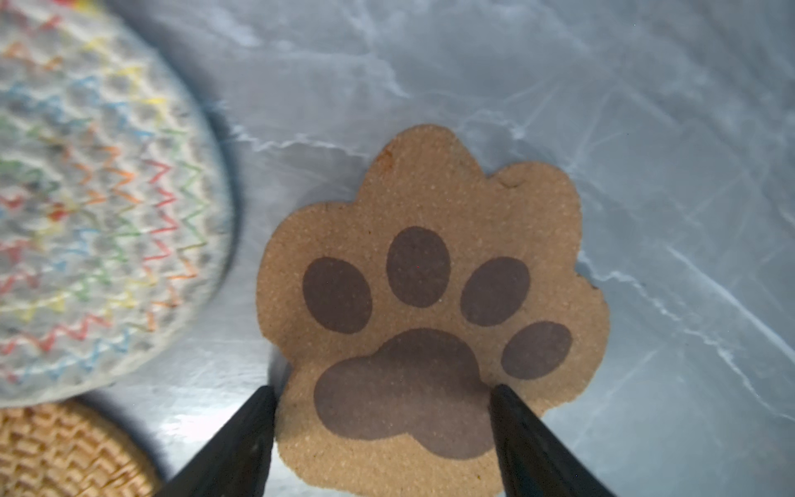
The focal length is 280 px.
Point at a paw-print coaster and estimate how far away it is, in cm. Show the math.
Position in the image: (423, 295)
Edges: (258, 311), (608, 311)
Span in the image = 608 - 258 = 350 px
Actual span ~ 12.0 cm
Distance from the camera = focal length * actual span / span in the image = 280 * 12.0 / 350 = 9.6 cm
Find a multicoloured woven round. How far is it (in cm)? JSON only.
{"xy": [117, 204], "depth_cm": 7.7}
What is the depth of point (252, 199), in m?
0.086
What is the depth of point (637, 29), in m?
0.087
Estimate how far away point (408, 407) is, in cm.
9.7
